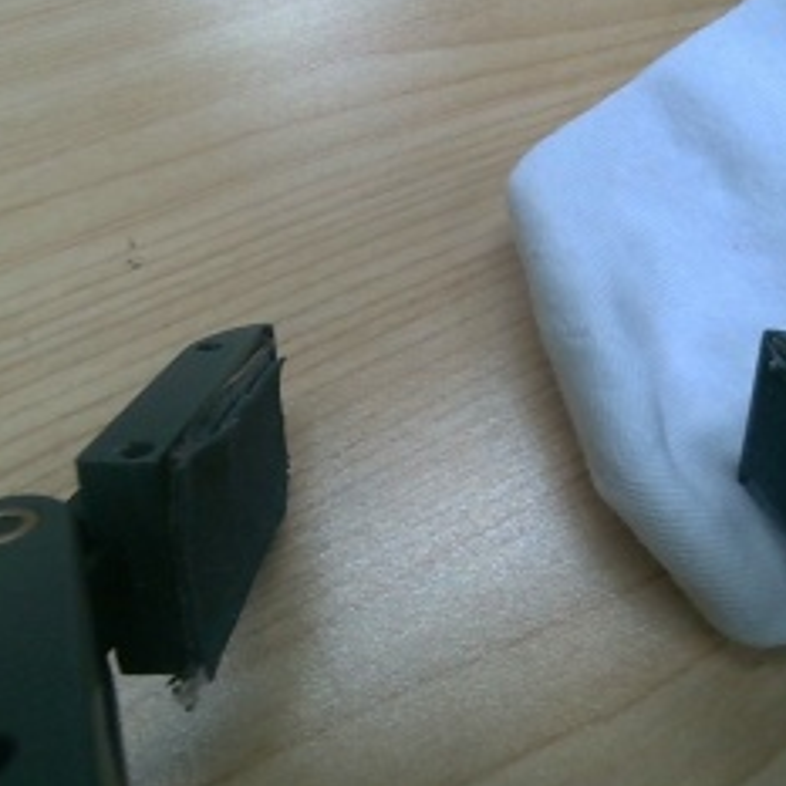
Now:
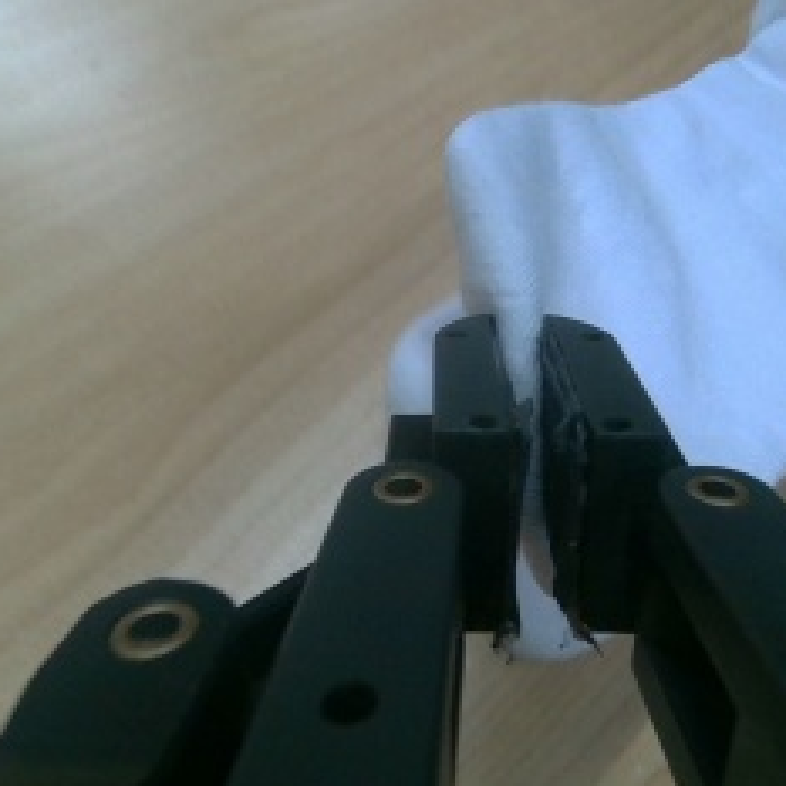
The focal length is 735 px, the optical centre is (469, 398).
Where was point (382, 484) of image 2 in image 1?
on the gripper
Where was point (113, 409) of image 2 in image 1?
out of view
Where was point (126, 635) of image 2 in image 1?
on the gripper
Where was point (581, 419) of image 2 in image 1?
on the gripper
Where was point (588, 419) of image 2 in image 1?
on the gripper
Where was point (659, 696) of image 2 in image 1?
on the gripper
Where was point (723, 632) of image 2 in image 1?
on the gripper
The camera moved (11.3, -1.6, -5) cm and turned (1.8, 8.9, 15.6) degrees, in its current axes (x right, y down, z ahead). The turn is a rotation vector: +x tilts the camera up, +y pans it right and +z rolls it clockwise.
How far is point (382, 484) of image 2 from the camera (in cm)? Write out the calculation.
Match in image 1: it moves with the camera, so can't triangulate
Estimated depth ~ 7.8 cm
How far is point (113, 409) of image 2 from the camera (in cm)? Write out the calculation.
Match in image 1: out of view, so can't triangulate
Estimated depth ~ 17.2 cm
